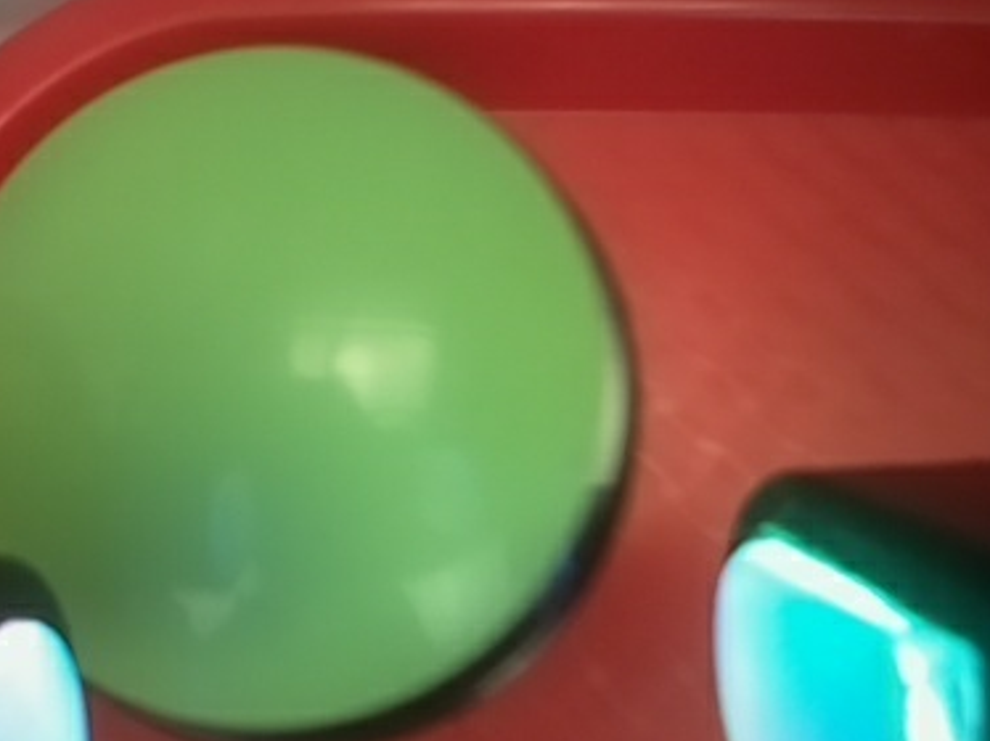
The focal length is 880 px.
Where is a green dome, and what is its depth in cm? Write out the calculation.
Position in the image: (284, 379)
Endpoints: (46, 138), (517, 640)
Size in the image = √((517 - 46)² + (640 - 138)²) = 688 px
Actual size ≈ 7.2 cm
Depth = focal length · actual size / size in the image = 880 · 7.2 / 688 = 9.2 cm
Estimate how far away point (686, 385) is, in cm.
11.9
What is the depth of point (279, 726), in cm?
8.0
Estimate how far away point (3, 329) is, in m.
0.088
